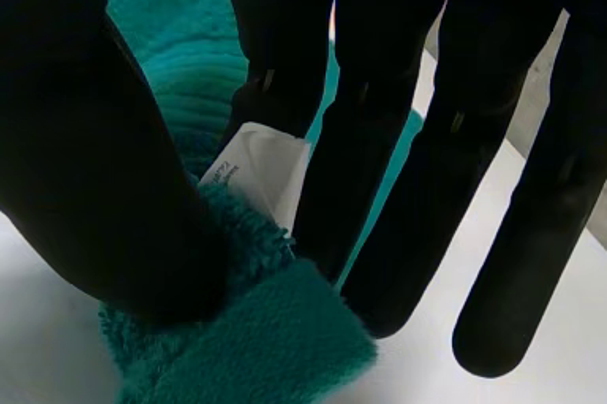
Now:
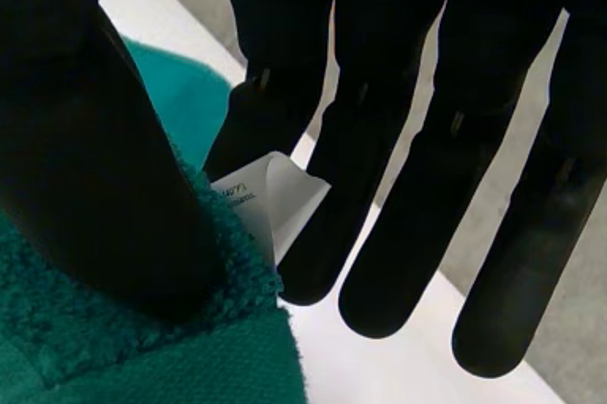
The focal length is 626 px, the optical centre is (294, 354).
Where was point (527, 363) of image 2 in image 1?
out of view
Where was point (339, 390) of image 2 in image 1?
[556, 379]
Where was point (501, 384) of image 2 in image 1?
out of view
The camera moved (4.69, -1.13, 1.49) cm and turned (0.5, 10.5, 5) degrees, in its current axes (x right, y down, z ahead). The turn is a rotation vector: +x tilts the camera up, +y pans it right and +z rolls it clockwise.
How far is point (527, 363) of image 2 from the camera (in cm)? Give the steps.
Match in image 1: out of view, so can't triangulate
Depth ≈ 57.1 cm
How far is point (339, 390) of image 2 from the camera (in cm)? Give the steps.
Match in image 1: (556, 379)
Lens distortion: small
Without the rotation = (556, 379) rotated by (-0.5, -10.5, -5) degrees = (431, 366)
Parallax in x = 431 − 339 = 92 px
Pixels from centre = 431 − 294 = 137 px
Depth = (focal length × move right − pixels from centre × move ahead) ÷ parallax = (626 × 4.69 − 137 × 1.49) ÷ 92 = (2935.94 − 204.13) ÷ 92 = 2731.81 ÷ 92 = 29.7 cm
